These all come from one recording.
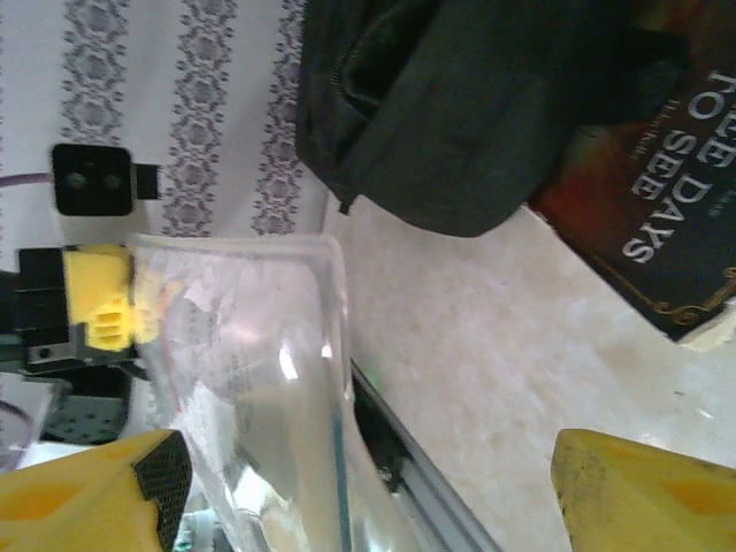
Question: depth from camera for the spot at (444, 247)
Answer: 41.0 cm

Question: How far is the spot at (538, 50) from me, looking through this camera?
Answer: 22.0 cm

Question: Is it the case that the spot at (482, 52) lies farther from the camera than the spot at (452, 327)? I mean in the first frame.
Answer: no

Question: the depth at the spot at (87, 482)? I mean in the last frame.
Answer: 6.9 cm

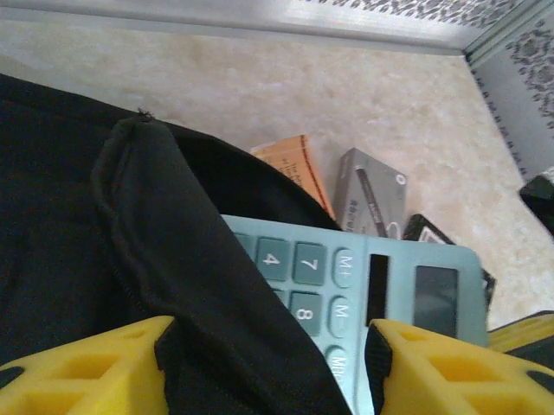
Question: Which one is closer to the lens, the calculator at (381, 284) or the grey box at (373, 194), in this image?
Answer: the calculator

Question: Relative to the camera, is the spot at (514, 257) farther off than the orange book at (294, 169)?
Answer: yes

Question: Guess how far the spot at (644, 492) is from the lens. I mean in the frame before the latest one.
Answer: 6.5 cm

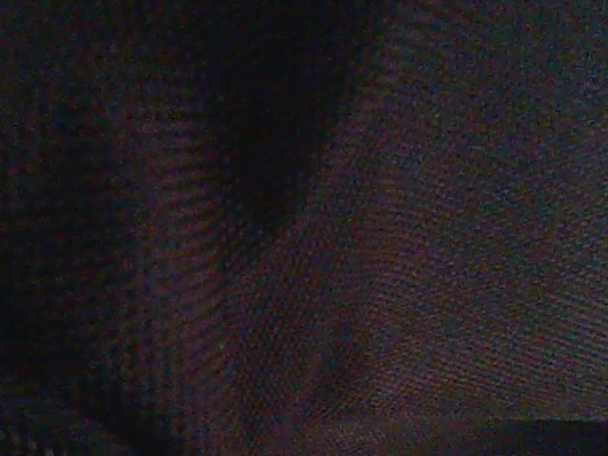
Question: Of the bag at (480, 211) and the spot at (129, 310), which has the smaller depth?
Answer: the spot at (129, 310)

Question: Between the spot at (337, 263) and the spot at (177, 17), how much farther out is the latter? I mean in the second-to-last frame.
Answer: 26.5 cm

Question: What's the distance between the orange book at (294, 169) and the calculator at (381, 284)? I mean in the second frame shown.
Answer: 23.6 cm

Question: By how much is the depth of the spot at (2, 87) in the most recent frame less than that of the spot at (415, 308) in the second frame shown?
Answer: 9.5 cm

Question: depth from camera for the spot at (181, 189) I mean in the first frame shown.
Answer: 68.1 cm

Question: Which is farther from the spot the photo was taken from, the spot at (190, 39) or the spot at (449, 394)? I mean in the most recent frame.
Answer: the spot at (449, 394)

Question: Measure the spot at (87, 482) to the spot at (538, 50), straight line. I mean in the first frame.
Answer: 24.5 cm

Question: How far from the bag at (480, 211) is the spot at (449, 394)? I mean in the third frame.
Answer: 3.3 cm

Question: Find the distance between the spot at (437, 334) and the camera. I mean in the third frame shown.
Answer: 11.2 cm

